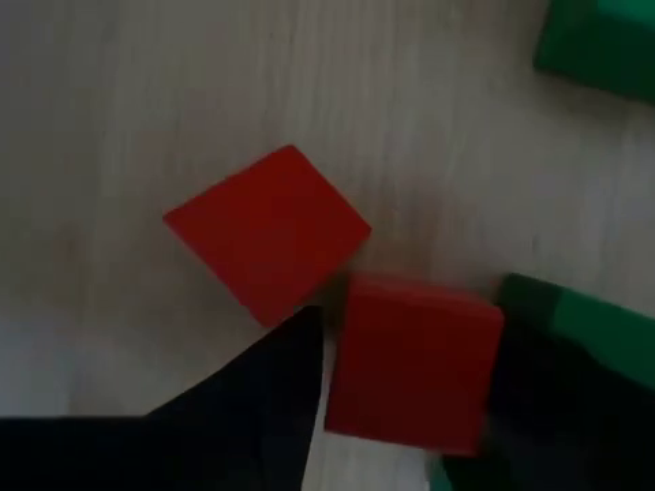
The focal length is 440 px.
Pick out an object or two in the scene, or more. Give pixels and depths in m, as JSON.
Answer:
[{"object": "green block", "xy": [603, 343], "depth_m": 0.080}, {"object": "red block", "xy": [412, 360], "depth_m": 0.082}]

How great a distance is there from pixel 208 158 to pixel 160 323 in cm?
4.2

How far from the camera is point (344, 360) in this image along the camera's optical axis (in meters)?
0.083

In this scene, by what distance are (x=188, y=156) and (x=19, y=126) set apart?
0.135 ft

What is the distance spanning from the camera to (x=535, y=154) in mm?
104

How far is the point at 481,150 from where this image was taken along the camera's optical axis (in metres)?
0.105

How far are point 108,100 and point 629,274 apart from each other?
0.442ft

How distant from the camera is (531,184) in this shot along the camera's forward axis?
0.105 m

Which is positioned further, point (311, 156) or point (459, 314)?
point (311, 156)

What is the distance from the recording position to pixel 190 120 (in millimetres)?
109

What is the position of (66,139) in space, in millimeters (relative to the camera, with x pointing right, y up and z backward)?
(-62, 25, -111)

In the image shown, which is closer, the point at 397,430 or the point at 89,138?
the point at 397,430

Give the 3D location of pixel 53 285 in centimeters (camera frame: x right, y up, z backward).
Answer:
(-6.6, -1.0, -11.2)

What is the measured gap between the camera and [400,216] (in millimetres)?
107

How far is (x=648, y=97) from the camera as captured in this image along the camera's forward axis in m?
0.099

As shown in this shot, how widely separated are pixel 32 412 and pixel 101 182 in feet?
0.196

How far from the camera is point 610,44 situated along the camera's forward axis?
0.087 metres

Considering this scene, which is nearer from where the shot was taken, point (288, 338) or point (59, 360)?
point (288, 338)
